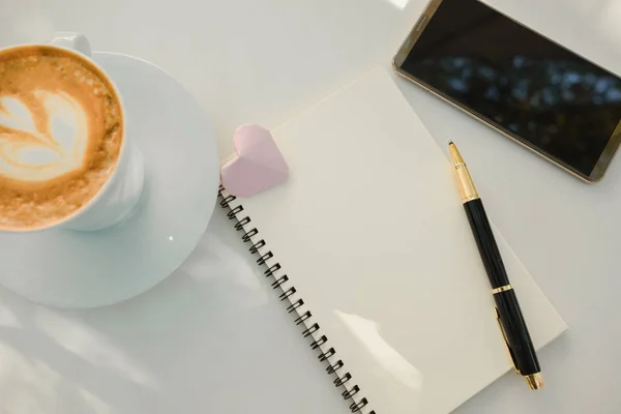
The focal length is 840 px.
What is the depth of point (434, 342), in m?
0.442
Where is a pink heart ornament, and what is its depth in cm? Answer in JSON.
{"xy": [254, 163], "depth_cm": 44.6}
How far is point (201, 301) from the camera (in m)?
0.447
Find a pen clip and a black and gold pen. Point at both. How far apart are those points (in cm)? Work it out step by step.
Pen clip: at (506, 341), depth ≈ 44.1 cm
Black and gold pen: at (498, 278), depth ≈ 44.1 cm
Difference in the image plane ≈ 3.3 cm
Depth difference = 44.1 - 44.1 = 0.0 cm
Total distance = √(difference in the image plane² + depth difference²) = √(3.3² + 0.0²) = 3.3 cm
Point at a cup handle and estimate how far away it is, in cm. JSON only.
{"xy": [71, 41], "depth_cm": 38.5}
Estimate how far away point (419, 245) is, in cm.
45.1
